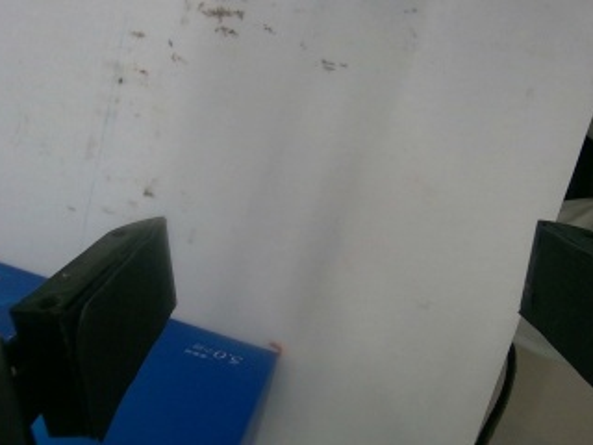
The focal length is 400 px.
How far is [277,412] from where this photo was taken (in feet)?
0.918

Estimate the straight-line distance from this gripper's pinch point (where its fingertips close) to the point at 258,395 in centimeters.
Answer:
14.3

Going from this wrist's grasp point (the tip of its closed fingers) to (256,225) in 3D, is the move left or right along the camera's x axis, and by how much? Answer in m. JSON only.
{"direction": "left", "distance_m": 0.039}

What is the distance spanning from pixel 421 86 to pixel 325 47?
0.064 m

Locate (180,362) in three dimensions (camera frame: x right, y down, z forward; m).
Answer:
(-0.067, 0.081, 0.234)

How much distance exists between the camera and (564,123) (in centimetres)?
23.8

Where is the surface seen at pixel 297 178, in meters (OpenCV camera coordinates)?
(0.001, -0.028, 0.260)

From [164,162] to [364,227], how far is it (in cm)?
13.9

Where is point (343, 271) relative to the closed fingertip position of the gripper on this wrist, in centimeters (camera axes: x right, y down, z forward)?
(1.8, 2.5, 15.0)

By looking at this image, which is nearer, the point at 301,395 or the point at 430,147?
the point at 430,147

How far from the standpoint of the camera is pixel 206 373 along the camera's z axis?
22.8 centimetres

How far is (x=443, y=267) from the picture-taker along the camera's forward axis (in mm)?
255

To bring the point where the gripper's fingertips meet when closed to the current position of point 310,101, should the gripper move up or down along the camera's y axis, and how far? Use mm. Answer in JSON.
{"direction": "up", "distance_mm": 84}

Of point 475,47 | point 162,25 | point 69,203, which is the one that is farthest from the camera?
point 69,203

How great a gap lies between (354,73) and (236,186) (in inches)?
4.09

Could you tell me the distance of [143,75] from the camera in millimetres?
265

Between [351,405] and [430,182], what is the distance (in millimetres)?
159

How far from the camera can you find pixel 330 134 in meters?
0.255

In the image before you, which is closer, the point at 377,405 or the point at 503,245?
the point at 503,245

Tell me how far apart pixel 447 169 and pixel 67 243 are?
10.30 inches

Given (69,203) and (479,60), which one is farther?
(69,203)

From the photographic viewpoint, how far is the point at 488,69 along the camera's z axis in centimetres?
24.0

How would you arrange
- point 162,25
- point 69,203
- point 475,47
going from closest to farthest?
point 475,47 < point 162,25 < point 69,203

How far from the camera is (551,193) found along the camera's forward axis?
0.797ft

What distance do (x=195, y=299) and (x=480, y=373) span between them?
7.75 inches

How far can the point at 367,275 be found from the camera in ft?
0.858

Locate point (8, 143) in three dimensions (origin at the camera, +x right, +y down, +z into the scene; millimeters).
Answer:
(-200, -55, 283)
